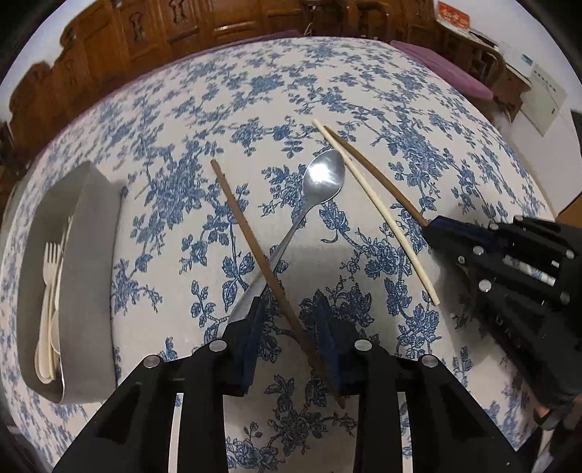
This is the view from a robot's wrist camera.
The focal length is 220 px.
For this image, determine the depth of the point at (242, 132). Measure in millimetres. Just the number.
197
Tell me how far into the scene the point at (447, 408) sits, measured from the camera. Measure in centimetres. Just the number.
4.2
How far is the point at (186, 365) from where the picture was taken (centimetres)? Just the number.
6.3
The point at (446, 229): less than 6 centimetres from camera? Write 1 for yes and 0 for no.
0
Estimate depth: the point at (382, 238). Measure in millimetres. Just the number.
145
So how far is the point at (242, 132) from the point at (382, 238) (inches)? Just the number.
6.4
